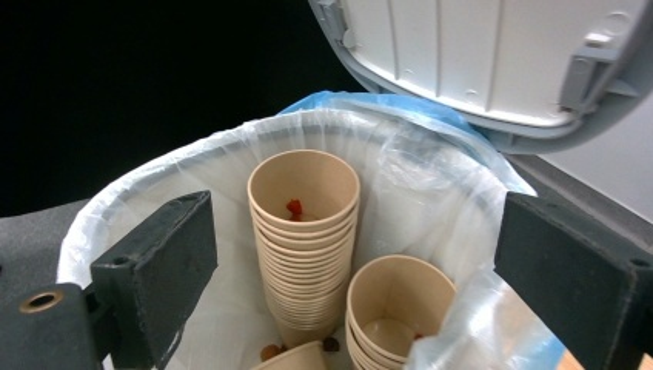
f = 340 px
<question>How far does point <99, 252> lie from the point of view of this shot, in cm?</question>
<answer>16</answer>
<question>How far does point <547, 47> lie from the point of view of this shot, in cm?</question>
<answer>13</answer>
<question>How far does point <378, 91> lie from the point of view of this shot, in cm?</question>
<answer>24</answer>
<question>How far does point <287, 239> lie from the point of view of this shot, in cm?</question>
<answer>20</answer>
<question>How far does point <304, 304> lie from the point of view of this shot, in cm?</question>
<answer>25</answer>
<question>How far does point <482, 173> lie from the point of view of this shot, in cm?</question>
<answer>19</answer>
